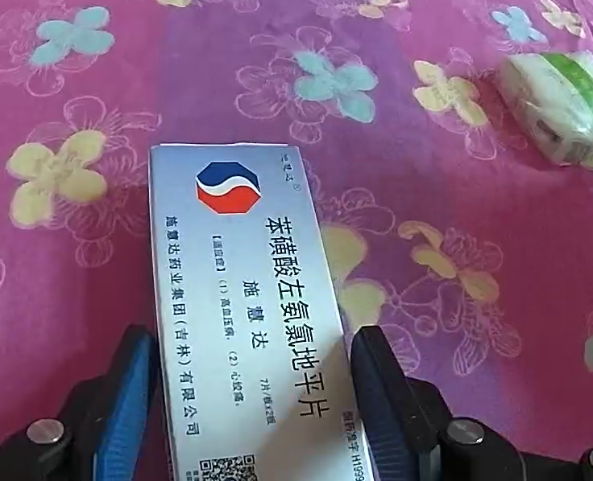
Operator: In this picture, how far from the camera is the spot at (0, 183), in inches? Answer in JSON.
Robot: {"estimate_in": 5.6}
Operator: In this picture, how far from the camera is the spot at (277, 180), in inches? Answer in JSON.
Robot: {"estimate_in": 5.3}
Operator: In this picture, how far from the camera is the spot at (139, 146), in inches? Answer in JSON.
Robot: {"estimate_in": 6.3}
